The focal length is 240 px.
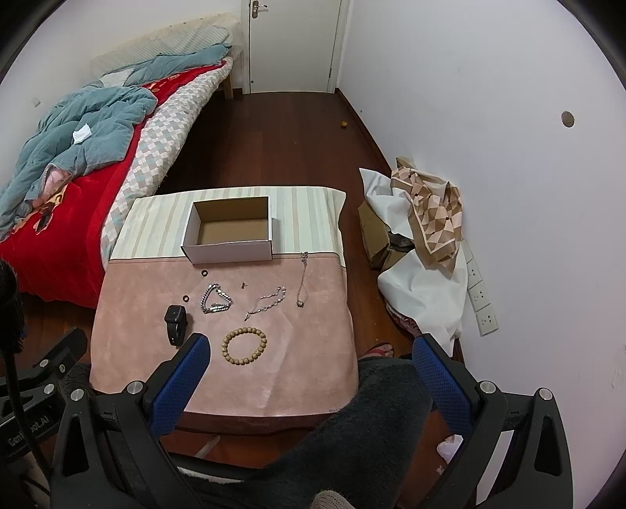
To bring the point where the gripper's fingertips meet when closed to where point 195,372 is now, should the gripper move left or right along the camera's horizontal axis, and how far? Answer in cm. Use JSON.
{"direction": "left", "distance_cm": 5.1}

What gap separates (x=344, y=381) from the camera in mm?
398

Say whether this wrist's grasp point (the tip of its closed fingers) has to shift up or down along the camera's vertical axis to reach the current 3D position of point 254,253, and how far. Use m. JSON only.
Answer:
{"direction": "up", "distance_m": 0.062}

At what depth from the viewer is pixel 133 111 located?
629 millimetres

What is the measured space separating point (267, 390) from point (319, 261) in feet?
0.926

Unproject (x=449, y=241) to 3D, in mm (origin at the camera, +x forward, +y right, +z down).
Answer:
(733, 477, -83)

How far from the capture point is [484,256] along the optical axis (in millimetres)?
683

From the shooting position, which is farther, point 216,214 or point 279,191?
point 279,191

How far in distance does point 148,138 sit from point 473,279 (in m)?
1.329

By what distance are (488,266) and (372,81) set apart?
56.21 inches

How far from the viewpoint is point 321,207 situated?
0.595 m

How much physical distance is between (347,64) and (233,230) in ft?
6.898

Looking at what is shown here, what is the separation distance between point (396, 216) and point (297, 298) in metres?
0.643

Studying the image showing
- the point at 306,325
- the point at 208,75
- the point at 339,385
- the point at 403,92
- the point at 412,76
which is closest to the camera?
the point at 339,385

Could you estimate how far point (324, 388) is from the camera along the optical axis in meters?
0.387

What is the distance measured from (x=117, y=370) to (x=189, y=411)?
0.613 feet

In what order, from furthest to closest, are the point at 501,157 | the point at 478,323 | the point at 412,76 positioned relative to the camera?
the point at 412,76 > the point at 478,323 > the point at 501,157

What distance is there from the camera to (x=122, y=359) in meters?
0.355

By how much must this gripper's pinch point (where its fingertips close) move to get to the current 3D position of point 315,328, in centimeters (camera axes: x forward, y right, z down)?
(31.4, 0.7, 8.0)

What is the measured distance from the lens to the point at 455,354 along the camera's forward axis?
81.1 cm

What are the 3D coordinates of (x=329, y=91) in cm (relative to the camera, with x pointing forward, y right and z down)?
(204.0, 18.7, -183.1)

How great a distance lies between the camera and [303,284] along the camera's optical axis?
19.11 inches

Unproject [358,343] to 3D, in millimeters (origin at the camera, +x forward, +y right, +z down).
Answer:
(870, 177, 293)

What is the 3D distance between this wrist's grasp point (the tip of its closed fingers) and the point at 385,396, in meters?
0.264

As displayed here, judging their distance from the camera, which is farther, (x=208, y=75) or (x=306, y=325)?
(x=208, y=75)

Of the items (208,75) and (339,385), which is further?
(208,75)

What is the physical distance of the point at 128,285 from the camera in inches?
17.18
